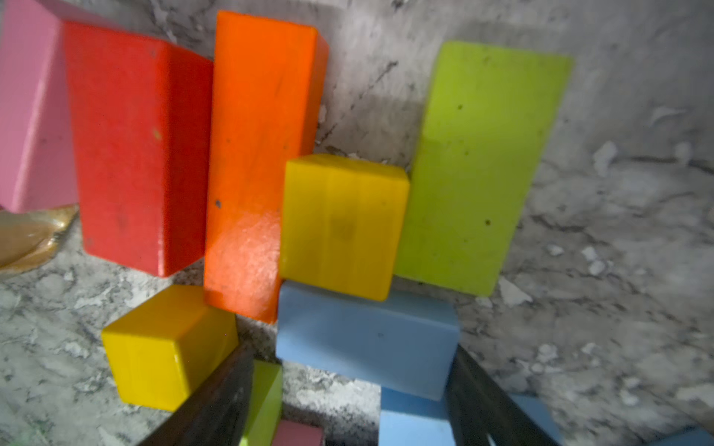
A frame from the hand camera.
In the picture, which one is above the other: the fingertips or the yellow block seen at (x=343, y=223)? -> The yellow block seen at (x=343, y=223).
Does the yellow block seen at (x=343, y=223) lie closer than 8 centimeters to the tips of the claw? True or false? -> True.
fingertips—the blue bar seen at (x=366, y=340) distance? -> 1.7 centimeters.
